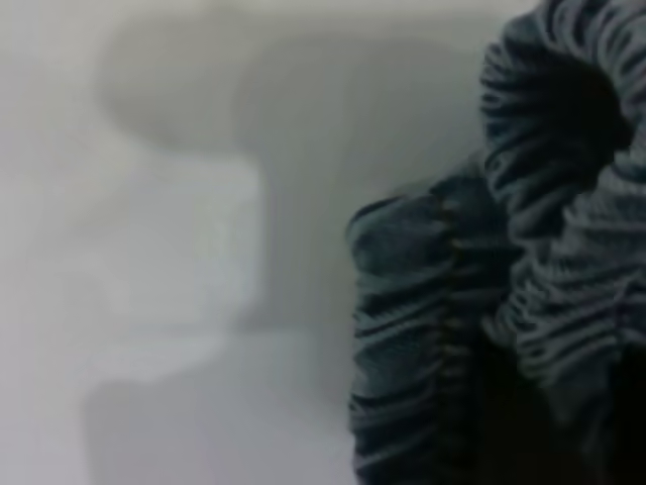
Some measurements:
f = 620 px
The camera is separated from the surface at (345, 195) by 0.137 m.
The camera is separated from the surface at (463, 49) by 0.139 m.
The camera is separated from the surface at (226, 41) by 0.132 m.
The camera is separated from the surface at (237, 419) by 0.139 m.
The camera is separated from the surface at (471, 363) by 0.118 m.
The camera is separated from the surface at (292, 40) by 0.134 m.
